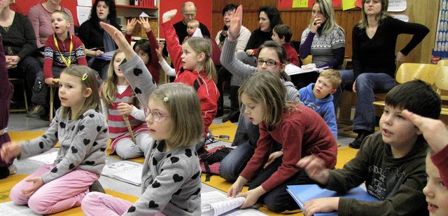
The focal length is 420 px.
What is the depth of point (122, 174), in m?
2.789
